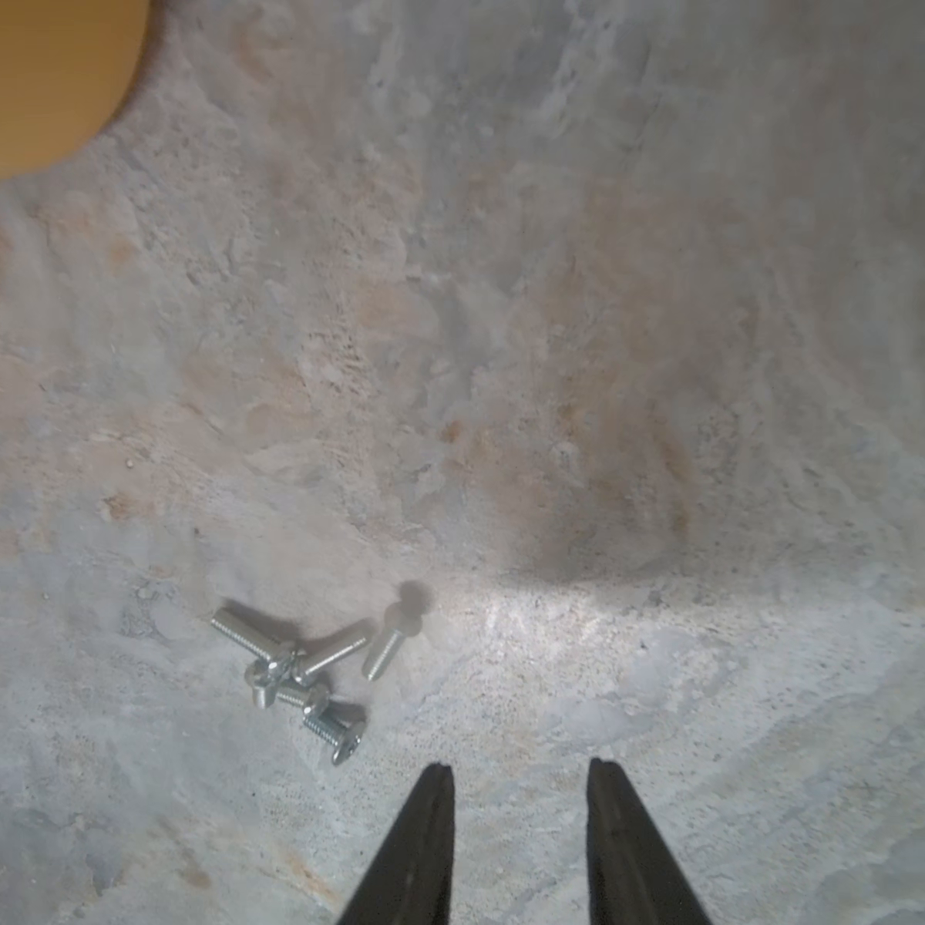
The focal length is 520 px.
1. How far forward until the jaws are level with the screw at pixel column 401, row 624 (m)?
0.045 m
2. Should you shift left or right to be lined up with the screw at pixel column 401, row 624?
left
